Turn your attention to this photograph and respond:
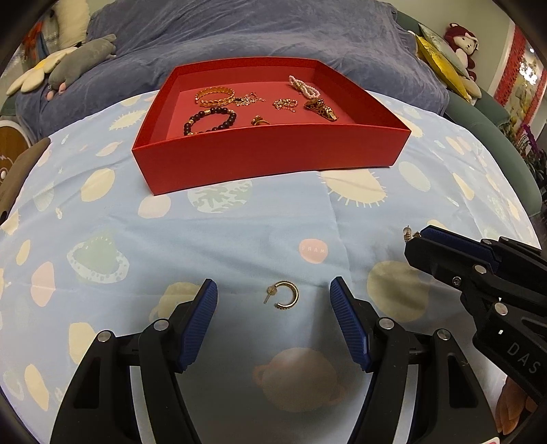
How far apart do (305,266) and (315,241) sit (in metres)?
0.020

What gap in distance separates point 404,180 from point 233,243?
0.189 m

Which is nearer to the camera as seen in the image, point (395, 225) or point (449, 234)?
point (449, 234)

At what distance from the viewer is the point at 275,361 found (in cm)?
10.1

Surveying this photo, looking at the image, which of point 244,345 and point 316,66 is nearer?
point 244,345

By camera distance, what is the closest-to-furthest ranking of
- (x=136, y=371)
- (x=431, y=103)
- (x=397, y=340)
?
(x=397, y=340), (x=136, y=371), (x=431, y=103)

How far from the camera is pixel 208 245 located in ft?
0.447

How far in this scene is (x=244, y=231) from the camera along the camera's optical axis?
144mm

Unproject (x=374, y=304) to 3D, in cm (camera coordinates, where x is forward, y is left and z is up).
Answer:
(12.3, -6.6, -4.9)

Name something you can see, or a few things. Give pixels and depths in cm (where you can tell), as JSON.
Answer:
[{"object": "red tray", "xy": [267, 160], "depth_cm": 15.8}, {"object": "gold hoop earring", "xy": [284, 294]}, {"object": "dark bead bracelet", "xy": [210, 120]}, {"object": "blue blanket", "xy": [273, 37]}, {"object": "gold chain bracelet", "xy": [215, 95]}]

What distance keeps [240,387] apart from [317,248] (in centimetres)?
10.1

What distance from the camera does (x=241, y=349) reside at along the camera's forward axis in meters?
0.104

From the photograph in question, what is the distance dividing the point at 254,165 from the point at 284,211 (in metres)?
0.044

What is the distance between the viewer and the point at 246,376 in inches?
3.74

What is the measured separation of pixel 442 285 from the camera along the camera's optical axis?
0.434ft

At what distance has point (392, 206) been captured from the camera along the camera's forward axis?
0.172m

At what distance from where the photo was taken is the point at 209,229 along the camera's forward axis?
0.142 metres

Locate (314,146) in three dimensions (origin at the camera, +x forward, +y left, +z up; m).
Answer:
(0.156, -0.031, 0.065)
